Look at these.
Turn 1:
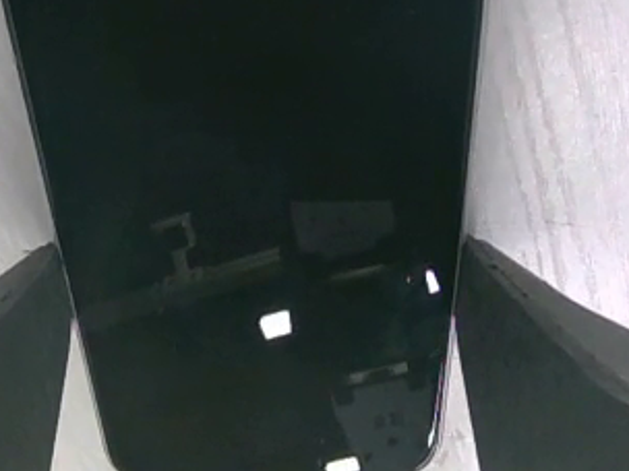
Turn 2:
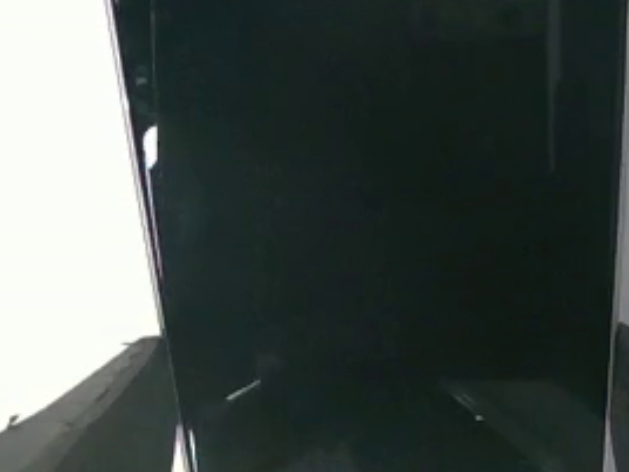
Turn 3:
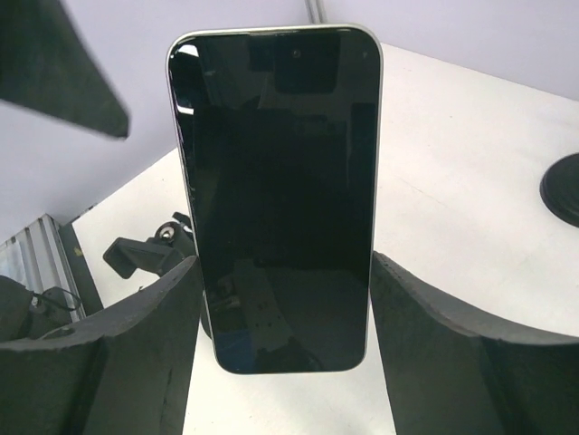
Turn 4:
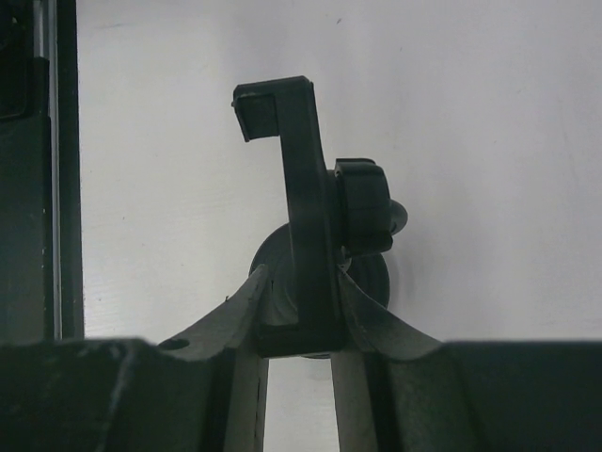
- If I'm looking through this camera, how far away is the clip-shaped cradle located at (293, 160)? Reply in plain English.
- The camera is 10.8 cm from the clip-shaped cradle located at (293, 160).
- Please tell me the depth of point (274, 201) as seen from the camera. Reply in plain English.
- Roughly 33.0 cm.
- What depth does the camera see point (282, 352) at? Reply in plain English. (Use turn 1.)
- The camera is 15.7 cm from point (282, 352).
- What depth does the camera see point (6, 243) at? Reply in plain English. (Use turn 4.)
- Close to 35.7 cm.
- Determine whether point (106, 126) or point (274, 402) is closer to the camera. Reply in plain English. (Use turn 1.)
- Closer: point (106, 126)
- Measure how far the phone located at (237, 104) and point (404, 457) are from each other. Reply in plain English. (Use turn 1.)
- approx 8.9 cm
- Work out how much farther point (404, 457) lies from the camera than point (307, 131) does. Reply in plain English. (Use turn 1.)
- By about 4.6 cm.
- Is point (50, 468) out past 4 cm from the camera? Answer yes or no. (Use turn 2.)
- Yes
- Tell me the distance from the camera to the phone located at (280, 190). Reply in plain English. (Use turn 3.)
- Approximately 13.3 cm.
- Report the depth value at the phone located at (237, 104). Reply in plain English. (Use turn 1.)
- About 12.6 cm from the camera.
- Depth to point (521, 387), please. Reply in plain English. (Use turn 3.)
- Approximately 5.4 cm.
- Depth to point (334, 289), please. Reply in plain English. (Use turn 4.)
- 10.4 cm.
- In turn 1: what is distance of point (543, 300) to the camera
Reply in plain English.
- Depth: 11.2 cm.
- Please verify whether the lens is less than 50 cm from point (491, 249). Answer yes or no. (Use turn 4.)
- Yes
